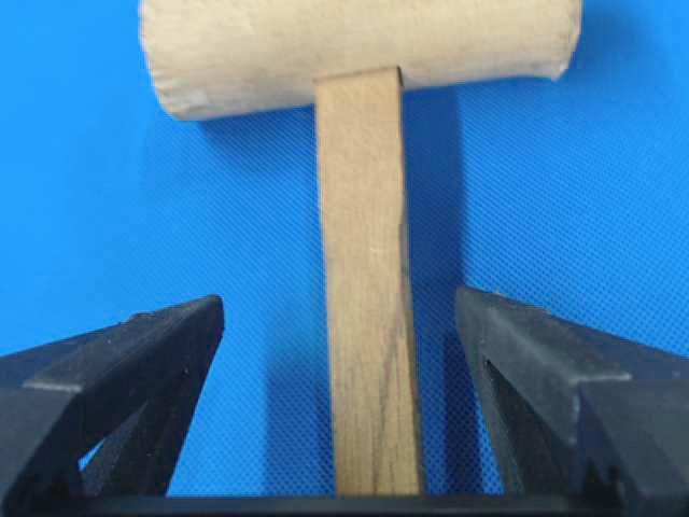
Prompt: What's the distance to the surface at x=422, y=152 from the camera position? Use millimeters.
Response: 196 millimeters

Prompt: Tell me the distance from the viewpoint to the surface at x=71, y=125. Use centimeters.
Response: 23.2 centimeters

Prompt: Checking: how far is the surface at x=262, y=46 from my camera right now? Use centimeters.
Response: 17.0 centimeters

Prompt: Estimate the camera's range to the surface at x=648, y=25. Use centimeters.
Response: 20.1 centimeters

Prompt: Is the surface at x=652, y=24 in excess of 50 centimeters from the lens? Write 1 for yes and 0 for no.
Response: 0

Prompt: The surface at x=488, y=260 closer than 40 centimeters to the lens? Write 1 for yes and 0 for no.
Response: 1

